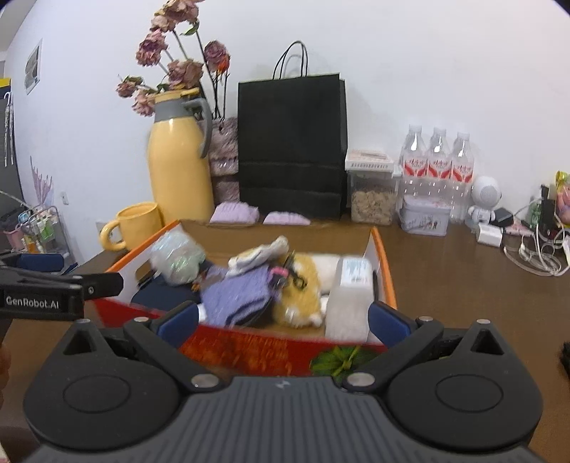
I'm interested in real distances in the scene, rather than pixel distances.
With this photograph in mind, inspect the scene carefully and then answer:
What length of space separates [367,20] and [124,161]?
0.990 metres

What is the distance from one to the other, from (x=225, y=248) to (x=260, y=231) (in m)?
0.074

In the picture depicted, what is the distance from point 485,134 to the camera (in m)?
0.482

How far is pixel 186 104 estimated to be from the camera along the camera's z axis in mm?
480

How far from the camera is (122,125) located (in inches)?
33.38

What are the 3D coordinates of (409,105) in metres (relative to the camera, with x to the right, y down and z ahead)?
(0.300, -0.320, 0.532)

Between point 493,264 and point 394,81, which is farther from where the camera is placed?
point 394,81

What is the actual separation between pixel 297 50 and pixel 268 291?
0.619 metres

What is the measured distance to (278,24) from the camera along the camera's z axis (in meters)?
0.538

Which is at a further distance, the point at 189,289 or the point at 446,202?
the point at 446,202

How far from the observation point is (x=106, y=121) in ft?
2.856

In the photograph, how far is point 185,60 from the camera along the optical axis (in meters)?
0.658

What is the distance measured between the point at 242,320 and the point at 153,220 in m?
0.357

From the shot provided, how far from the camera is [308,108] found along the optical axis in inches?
20.52

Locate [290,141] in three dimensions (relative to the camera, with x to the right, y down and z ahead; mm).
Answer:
(15, -217, 567)

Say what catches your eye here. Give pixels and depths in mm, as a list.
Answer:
- yellow plush toy (303, 285): 275 mm
- white labelled bottle (351, 289): 238 mm

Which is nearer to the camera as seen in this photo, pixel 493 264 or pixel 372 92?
pixel 493 264

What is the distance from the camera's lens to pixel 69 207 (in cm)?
123.3
